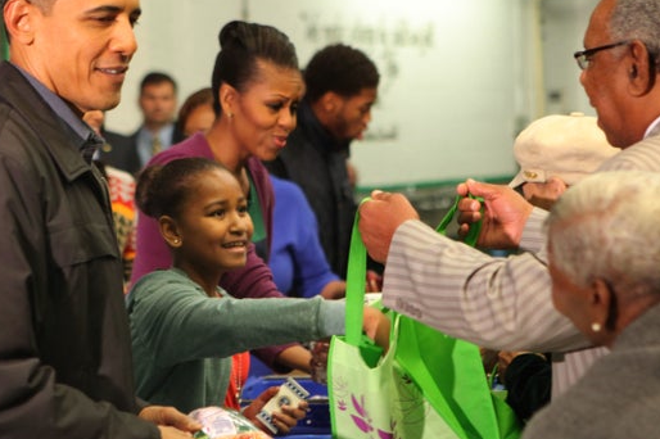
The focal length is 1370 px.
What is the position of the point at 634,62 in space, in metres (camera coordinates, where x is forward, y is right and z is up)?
(2.26, 0.51, 0.26)

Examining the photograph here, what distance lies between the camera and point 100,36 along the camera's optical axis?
220cm

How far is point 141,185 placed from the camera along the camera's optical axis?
10.9 ft

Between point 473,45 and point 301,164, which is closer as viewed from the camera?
point 301,164

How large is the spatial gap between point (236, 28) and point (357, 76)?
3.88 ft

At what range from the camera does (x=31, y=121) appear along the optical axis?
2120mm

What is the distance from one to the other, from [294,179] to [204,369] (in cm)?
204

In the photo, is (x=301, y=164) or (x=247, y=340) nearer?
(x=247, y=340)

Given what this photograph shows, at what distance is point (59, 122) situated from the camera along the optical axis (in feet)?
7.20

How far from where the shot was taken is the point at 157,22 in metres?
8.04

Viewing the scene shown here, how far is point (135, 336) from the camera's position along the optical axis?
276 centimetres

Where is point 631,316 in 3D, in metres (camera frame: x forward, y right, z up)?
(1.71, 0.38, -0.12)

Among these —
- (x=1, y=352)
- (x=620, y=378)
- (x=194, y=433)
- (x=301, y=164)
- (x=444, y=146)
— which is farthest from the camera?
(x=444, y=146)

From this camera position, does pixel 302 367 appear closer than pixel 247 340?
No

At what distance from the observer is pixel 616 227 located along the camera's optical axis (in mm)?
1677

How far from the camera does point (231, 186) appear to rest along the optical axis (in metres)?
3.13

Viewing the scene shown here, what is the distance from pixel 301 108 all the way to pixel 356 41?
15.9 ft

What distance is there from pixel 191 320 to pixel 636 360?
48.5 inches

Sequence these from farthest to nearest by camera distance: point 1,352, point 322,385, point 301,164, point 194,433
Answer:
point 301,164 → point 322,385 → point 194,433 → point 1,352

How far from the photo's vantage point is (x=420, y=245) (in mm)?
2333

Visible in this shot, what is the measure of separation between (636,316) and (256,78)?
6.95 ft

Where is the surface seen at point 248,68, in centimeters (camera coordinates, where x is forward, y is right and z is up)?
(369, -22, 41)

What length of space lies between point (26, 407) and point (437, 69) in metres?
9.10
